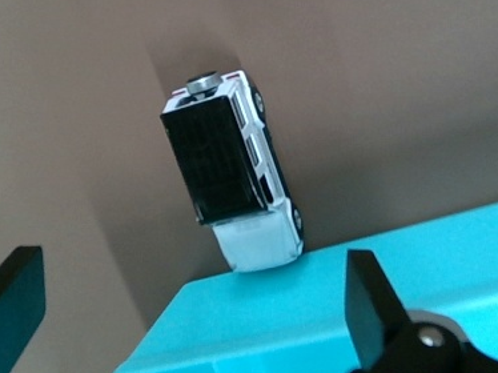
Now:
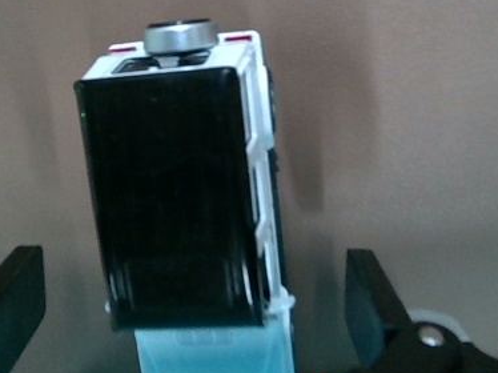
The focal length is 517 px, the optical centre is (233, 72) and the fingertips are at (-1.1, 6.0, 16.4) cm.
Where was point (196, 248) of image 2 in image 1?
[228, 178]
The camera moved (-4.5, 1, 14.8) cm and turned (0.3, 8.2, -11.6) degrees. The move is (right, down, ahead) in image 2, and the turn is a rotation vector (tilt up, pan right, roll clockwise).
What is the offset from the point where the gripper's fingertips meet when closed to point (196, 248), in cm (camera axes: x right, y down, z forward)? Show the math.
Same point in image 1: (228, 178)
Lens distortion: small
With the camera's turn undone = (228, 178) rotated by (-0.3, -8.2, 11.6) degrees = (132, 172)
Parallax in y = 172 - 248 = -76 px
Pixels from centre = 172 - 72 = 100 px
Depth = (focal length * move down - pixels from centre * move ahead) / parallax = (517 * 1 - 100 * 14.8) / (-76) = (517 - 1480) / (-76) = -963 / (-76) = 12.7 cm
Right of the camera = (x - centre x) * depth / focal length = (196 - 233) * 12.7 / 517 = -0.9 cm
Down from the camera = (y - centre y) * depth / focal length = (248 - 72) * 12.7 / 517 = 4.3 cm
Offset = (right, down, depth) - fingertips = (-0.9, 4.3, 12.7) - (-1.1, 6.0, 16.4) = (0.2, -1.7, -3.7) cm
Between the fingers? no
